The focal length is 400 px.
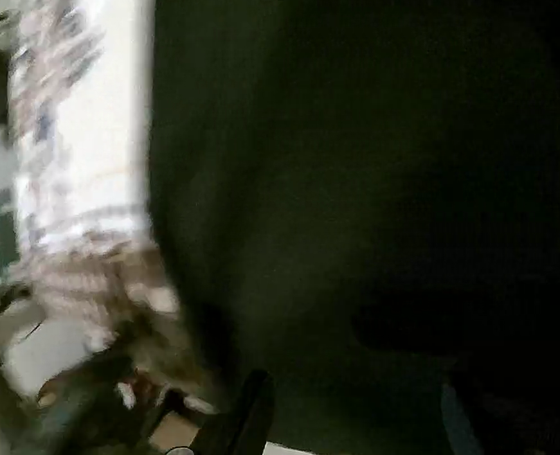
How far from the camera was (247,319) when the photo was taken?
186mm

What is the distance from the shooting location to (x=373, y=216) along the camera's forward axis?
0.127 m

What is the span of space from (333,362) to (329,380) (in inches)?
0.44

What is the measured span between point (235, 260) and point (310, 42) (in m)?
0.100

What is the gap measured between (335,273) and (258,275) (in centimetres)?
4.2

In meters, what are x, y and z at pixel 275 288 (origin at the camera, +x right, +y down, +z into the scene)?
(-0.002, 0.026, 0.167)

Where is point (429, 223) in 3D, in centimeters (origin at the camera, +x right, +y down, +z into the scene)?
(4.5, -0.2, 11.4)

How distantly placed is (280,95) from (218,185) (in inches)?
2.09

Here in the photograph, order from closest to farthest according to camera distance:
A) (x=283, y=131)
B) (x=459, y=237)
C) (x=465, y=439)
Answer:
1. (x=465, y=439)
2. (x=459, y=237)
3. (x=283, y=131)

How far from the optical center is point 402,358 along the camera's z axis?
132 millimetres

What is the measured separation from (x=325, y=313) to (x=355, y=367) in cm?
2.5

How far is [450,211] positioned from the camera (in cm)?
10.9

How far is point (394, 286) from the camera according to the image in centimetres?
12.8

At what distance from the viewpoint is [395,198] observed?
0.120 m

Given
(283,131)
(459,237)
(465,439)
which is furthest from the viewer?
(283,131)

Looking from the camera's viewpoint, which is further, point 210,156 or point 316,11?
point 210,156

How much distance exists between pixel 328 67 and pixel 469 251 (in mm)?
76

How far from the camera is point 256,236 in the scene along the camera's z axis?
0.168m

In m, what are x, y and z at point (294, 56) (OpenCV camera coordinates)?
(0.003, -0.062, 0.135)

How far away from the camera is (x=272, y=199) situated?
0.514ft

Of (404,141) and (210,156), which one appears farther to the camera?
(210,156)

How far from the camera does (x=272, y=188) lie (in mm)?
155
